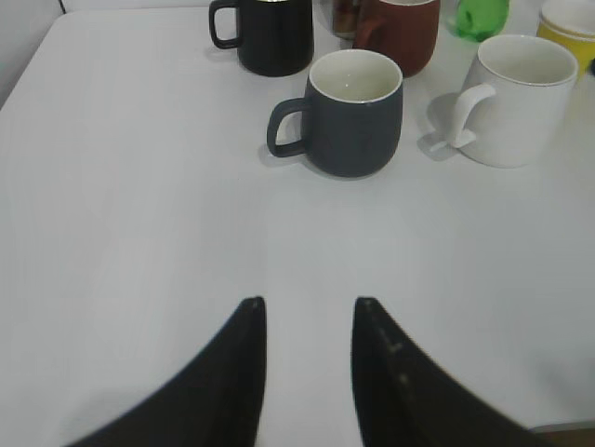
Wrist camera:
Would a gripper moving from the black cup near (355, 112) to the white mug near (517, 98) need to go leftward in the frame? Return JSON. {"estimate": "no"}
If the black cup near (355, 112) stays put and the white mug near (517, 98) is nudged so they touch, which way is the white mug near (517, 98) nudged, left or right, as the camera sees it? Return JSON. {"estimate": "left"}
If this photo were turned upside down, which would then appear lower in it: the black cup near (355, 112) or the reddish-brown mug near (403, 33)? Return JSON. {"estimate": "the reddish-brown mug"}
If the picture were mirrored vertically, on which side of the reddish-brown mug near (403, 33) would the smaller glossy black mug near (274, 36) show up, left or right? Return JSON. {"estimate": "left"}
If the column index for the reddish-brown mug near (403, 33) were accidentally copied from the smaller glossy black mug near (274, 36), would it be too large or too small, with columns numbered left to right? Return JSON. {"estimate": "too small"}
